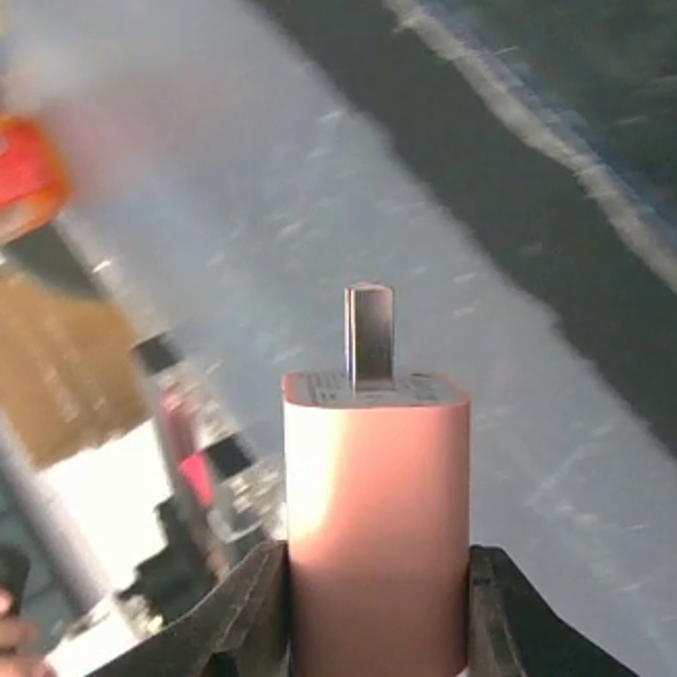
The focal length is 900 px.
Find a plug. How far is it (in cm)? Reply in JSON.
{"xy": [372, 420], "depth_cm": 12.5}
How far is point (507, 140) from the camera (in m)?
0.229
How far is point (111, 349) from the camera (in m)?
1.233
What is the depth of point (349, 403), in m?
0.127
